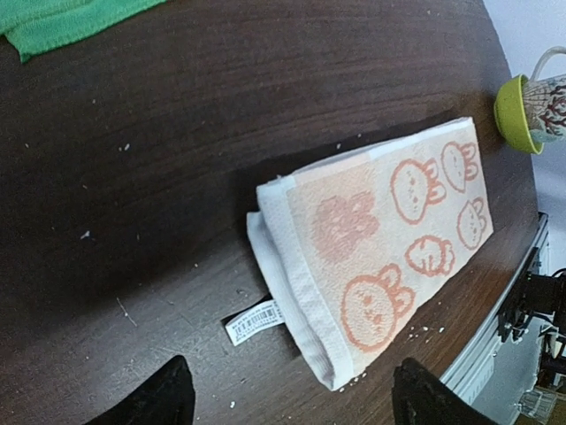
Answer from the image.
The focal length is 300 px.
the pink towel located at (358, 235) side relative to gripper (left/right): right
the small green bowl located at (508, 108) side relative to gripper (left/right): right
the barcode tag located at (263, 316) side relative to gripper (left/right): left
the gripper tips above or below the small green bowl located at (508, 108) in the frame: below
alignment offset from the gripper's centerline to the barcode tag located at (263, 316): left: 1.7 cm, down: 3.4 cm
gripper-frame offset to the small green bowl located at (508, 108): right: 27.0 cm, up: 9.7 cm, forward: 26.1 cm
